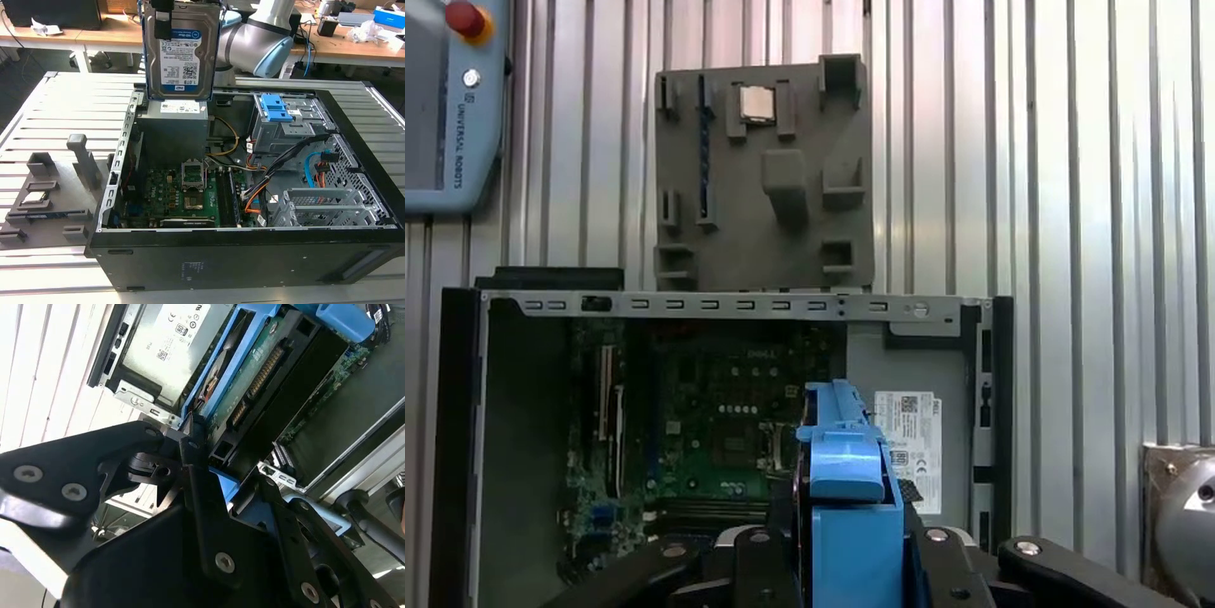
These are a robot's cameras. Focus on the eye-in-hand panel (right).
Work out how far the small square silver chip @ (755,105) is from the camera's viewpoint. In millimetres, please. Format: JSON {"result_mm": 476}
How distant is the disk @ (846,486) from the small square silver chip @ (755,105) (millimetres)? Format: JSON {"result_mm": 431}
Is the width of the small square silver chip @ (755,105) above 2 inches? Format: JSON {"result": false}
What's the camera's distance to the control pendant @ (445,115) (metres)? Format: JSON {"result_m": 0.469}
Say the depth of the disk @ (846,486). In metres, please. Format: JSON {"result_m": 0.120}
